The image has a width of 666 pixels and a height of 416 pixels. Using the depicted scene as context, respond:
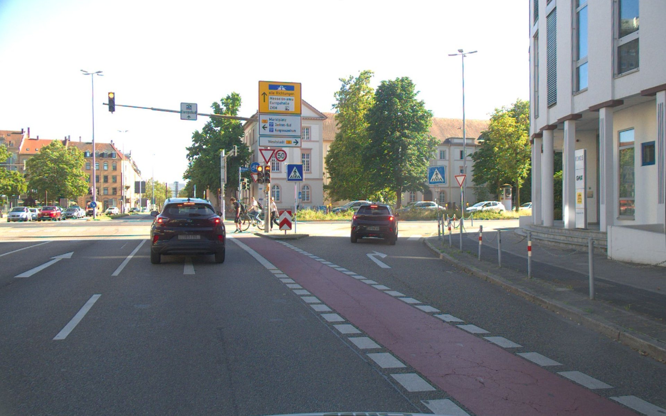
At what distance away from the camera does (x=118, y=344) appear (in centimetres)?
604

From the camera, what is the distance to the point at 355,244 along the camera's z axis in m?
21.1

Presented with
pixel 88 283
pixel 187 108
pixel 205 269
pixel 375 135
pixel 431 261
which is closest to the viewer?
pixel 88 283

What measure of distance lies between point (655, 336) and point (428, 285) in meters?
4.96

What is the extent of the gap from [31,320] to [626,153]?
17.4 metres

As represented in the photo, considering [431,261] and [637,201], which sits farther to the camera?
[637,201]

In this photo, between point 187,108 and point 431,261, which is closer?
point 431,261

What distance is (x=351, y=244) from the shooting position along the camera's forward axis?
21024 mm

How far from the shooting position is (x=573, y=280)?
1072 cm

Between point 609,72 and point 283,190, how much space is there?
198 ft

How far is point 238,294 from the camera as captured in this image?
9.36 m

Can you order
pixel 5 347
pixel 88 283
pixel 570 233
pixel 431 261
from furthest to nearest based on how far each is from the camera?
pixel 570 233 → pixel 431 261 → pixel 88 283 → pixel 5 347

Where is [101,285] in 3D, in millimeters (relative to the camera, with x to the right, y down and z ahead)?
(-4255, 1387, 10048)

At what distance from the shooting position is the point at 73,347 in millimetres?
5859

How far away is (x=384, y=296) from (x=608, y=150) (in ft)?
34.3

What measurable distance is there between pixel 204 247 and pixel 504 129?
42.7m

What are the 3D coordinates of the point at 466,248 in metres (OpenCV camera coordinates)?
(4.21, 1.38, 18.39)

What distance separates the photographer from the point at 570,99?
18.5m

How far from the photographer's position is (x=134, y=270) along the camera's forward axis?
1220 centimetres

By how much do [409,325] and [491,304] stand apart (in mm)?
2298

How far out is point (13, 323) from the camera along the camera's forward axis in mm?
6864

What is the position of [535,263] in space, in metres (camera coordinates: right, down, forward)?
(4.89, 1.39, 13.87)
